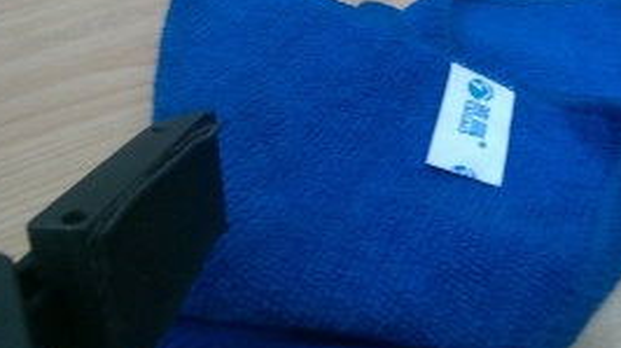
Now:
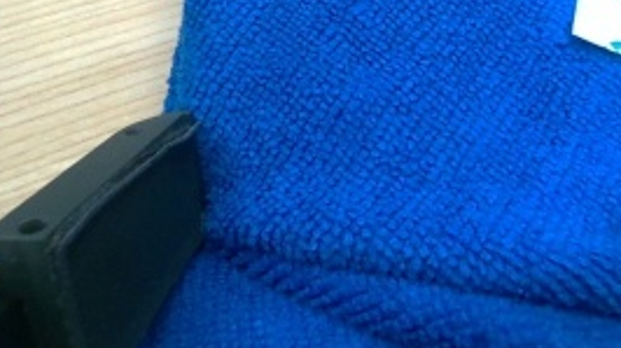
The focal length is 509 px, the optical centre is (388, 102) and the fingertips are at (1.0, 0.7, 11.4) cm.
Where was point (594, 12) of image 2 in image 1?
[442, 146]
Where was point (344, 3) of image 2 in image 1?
[266, 134]
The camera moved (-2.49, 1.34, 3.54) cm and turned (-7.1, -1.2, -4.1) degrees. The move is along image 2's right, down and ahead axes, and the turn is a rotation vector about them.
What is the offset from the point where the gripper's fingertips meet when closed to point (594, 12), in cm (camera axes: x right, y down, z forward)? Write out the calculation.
In image 1: (442, 146)
Lens distortion: small
With the camera's turn undone = (442, 146) rotated by (7.1, 1.2, 4.1) degrees = (452, 87)
Parallax in x = 452 - 594 = -142 px
Pixels from centre = 452 - 388 = 64 px
Depth = (focal length * move right - pixels from centre * move ahead) / parallax = (509 * (-2.49) - 64 * 3.54) / (-142) = (-1267.41 - 226.56) / (-142) = -1493.97 / (-142) = 10.5 cm
Right of the camera = (x - centre x) * depth / focal length = (594 - 388) * 10.5 / 509 = 4.2 cm
Down from the camera = (y - centre y) * depth / focal length = (12 - 102) * 10.5 / 509 = -1.9 cm
Offset = (right, down, depth) - fingertips = (4.2, -1.9, 10.5) - (1.0, 0.7, 11.4) = (3.2, -2.6, -0.9) cm
Between the fingers? no
